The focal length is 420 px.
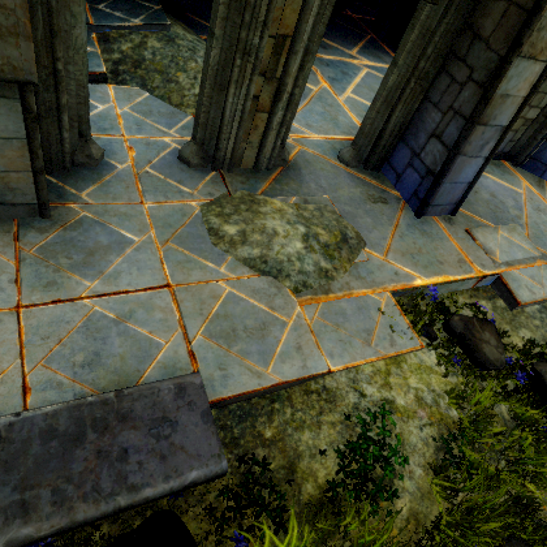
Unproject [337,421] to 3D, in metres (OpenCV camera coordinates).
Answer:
(0.51, 1.18, 3.28)

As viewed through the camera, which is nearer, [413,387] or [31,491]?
[31,491]

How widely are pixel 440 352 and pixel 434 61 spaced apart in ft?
10.7

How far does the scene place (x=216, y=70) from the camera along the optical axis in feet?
13.5

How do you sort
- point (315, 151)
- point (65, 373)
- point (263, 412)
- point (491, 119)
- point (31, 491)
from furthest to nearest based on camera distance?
1. point (315, 151)
2. point (491, 119)
3. point (263, 412)
4. point (65, 373)
5. point (31, 491)

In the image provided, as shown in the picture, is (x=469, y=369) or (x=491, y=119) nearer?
(x=469, y=369)

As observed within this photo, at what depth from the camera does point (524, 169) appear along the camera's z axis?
744cm

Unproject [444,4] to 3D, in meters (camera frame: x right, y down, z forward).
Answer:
(1.81, -2.83, 4.39)

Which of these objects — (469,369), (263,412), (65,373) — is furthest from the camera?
(469,369)

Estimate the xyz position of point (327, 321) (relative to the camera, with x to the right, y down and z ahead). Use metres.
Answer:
(0.50, 0.44, 3.85)

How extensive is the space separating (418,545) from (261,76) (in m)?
4.17

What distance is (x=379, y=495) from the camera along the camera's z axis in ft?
9.81

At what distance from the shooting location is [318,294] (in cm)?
401

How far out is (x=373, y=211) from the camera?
519 centimetres

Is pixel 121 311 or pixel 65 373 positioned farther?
pixel 121 311

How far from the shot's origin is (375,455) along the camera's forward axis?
10.1ft

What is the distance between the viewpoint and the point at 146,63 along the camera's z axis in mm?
5674

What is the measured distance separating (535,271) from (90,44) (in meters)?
6.55

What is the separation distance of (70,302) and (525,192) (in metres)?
6.96

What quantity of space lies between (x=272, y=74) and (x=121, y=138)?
184cm

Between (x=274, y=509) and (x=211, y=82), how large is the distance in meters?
3.80

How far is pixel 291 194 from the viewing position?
16.2ft

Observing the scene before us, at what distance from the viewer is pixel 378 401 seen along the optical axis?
3480 millimetres
